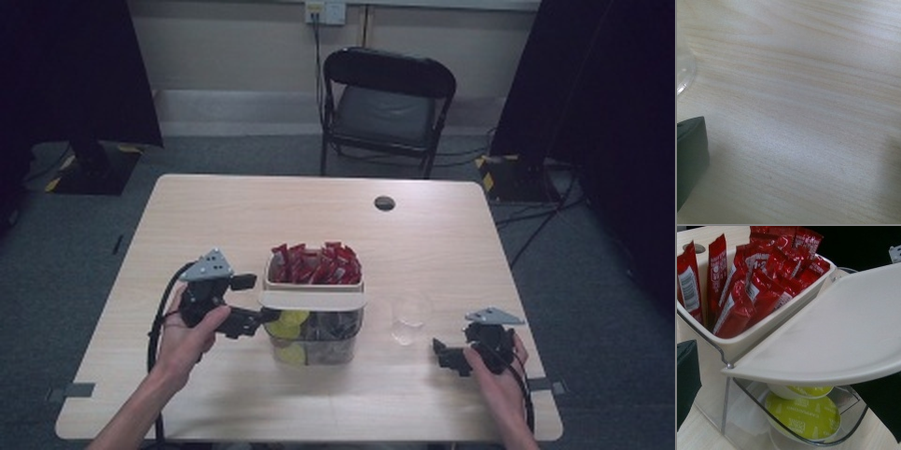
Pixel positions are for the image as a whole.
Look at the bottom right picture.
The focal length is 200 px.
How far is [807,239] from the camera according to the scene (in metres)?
0.20

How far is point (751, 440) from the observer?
20.0 centimetres

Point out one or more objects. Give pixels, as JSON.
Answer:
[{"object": "raised white lid", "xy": [856, 328]}]

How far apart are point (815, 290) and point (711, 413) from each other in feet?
0.48

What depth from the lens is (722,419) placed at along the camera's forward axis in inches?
6.64

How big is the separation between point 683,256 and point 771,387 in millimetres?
103

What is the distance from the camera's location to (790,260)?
169 mm

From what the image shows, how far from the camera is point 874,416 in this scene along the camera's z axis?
0.27m

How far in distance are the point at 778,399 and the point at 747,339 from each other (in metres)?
0.06

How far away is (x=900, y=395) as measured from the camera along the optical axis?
2.95 inches

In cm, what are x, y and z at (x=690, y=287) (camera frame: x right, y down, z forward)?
(-6.4, -3.3, 12.4)

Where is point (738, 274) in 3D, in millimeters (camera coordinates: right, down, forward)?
(-33, -42, 130)

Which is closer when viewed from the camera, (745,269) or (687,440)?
(745,269)

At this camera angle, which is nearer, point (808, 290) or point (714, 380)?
point (714, 380)

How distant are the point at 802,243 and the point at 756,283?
0.09 m

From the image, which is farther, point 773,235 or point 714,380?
point 773,235

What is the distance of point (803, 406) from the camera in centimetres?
14.9

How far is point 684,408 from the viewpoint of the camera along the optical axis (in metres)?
0.08
